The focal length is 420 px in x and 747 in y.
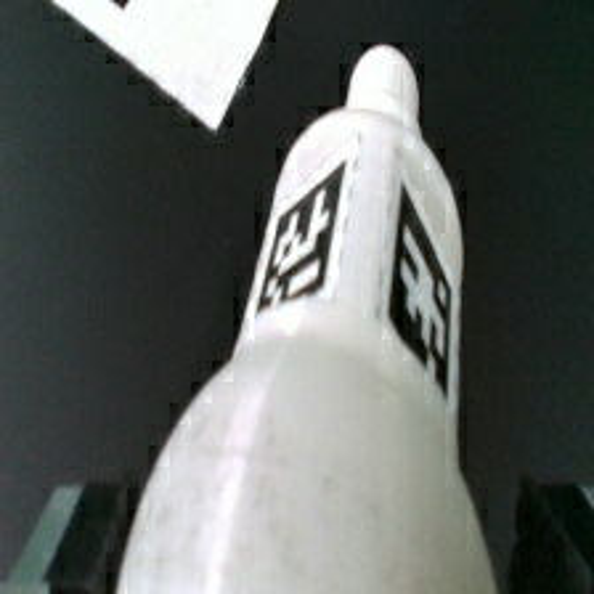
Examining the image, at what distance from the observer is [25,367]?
0.118 m

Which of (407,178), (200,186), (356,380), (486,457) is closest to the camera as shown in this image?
(356,380)

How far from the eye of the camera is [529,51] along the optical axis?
0.160 metres

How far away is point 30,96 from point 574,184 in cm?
18.8

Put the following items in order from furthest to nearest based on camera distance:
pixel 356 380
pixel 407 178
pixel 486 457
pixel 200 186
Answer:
pixel 200 186
pixel 486 457
pixel 407 178
pixel 356 380

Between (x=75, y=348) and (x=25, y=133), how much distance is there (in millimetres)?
54

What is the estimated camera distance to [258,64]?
15.4 cm

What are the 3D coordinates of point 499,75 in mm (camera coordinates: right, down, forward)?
(74, -45, 156)

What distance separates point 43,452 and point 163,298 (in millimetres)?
38

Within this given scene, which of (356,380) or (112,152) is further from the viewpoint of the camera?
(112,152)

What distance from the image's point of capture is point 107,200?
13.5 cm

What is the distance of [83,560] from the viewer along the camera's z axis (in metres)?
0.068

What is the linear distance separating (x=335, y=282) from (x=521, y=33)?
0.133 metres

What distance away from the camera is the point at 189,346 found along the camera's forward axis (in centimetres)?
12.1

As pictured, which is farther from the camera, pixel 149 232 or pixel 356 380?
pixel 149 232

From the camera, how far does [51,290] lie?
12.5 centimetres

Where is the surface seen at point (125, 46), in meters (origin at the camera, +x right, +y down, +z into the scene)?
(-0.064, -0.051, 0.154)

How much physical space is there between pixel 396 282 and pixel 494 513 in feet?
0.193

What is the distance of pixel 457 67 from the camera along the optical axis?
15.7 centimetres

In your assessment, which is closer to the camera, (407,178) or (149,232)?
(407,178)

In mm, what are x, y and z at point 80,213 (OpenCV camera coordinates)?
(-70, -14, 133)

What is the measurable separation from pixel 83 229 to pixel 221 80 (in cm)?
5.4

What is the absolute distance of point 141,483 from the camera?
0.359 feet
